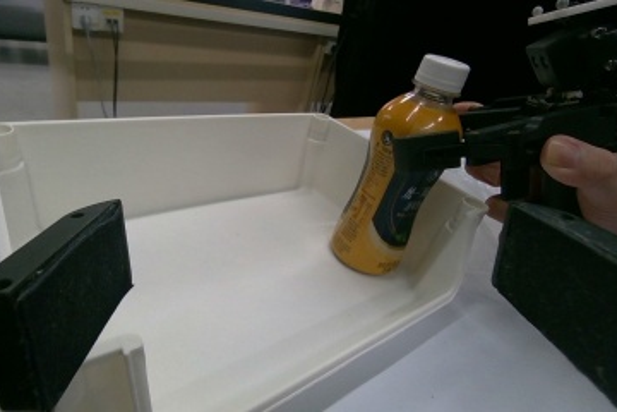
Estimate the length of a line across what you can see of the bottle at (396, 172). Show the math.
Actual size ≈ 16.3 cm
Opposite edges: (354, 270), (446, 59)
Size in pixels = √((446 − 354)² + (270 − 59)²) = 230 px
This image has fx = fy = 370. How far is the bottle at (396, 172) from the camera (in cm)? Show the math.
Depth = focal length × actual size ÷ size in pixels = 370 × 16.3 ÷ 230 = 26.2 cm
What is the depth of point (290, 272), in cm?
28.9
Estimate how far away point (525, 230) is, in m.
0.085
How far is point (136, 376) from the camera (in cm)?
12.2
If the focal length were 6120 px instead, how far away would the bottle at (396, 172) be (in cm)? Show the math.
Depth = focal length × actual size ÷ size in pixels = 6120 × 16.3 ÷ 230 = 433.7 cm
